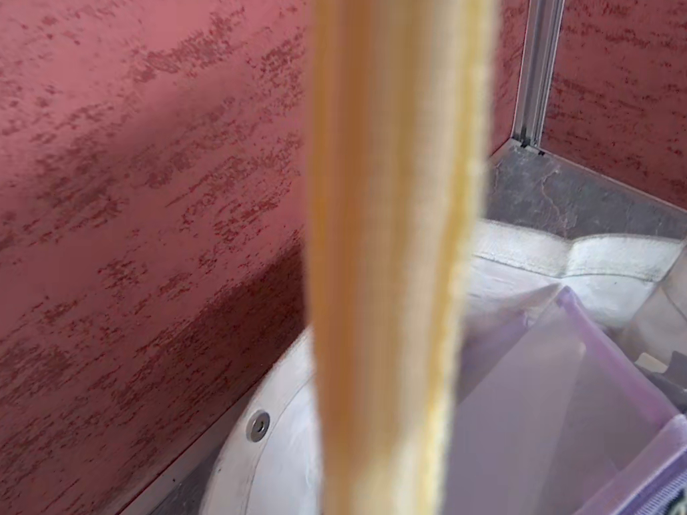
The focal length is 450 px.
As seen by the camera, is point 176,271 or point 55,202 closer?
point 55,202

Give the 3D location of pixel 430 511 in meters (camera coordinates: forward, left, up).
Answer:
(0.065, -0.012, -0.032)

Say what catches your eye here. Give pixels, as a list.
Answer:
- pencil pouch (565, 441)

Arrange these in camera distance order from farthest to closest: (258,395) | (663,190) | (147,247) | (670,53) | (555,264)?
(663,190) > (670,53) > (147,247) > (555,264) > (258,395)

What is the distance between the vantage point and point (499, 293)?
0.295 metres

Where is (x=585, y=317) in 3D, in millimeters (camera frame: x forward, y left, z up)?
(247, -134, -30)

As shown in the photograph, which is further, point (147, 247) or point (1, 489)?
point (1, 489)

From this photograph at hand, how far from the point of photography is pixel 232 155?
1.087 feet

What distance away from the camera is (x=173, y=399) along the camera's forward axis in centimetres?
42.2

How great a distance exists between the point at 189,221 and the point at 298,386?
147 mm

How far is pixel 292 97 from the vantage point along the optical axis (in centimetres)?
34.3

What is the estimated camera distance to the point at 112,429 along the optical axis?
1.274ft

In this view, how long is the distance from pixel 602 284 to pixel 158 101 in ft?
0.947

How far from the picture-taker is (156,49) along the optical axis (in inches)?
10.10

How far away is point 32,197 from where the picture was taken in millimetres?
253

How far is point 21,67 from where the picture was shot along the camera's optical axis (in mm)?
219

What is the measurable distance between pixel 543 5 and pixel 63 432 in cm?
65.1
